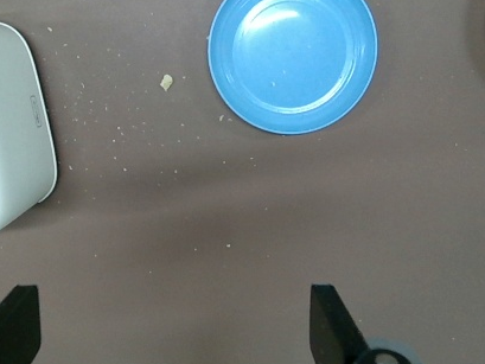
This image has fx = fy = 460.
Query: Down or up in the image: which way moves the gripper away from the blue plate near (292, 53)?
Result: down
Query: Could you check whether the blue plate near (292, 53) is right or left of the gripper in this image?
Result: right
